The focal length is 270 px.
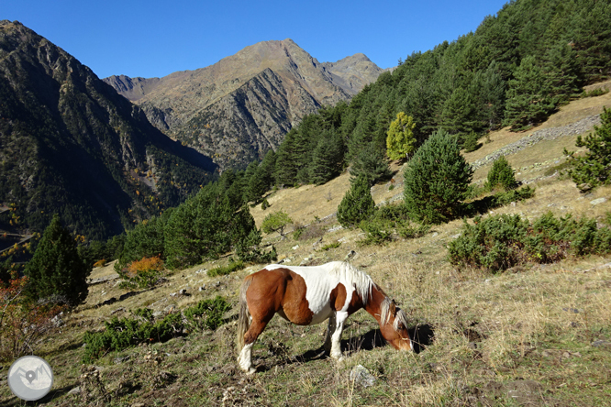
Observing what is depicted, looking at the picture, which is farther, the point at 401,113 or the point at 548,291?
the point at 401,113

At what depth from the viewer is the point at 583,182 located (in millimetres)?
12578

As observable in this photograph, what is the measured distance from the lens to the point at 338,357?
5.12 meters

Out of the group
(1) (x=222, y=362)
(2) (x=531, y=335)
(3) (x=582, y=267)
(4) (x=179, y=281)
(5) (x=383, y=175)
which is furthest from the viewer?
(5) (x=383, y=175)

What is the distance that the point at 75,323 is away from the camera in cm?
1382

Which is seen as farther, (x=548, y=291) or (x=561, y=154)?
(x=561, y=154)

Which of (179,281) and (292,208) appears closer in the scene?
(179,281)

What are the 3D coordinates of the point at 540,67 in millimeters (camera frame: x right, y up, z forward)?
(38353, 22204, 44562)

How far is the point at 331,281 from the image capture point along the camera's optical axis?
523cm

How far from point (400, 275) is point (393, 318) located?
416 centimetres

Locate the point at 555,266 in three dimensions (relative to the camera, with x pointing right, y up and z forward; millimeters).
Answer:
(6786, -1706, 7422)

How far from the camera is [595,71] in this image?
41.6 meters

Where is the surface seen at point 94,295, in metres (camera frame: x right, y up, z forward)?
(-21.73, -9.52, 28.22)

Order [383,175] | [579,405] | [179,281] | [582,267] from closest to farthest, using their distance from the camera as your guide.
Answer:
[579,405] < [582,267] < [179,281] < [383,175]

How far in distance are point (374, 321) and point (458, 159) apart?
466 inches

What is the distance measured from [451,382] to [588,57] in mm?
60158

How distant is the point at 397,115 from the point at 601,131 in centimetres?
3812

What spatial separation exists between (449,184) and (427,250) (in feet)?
16.7

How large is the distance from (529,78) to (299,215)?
3917cm

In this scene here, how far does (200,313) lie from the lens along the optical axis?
27.9ft

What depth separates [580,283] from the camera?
6.02 meters

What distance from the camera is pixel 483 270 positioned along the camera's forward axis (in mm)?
8383

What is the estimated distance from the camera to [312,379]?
4453 mm
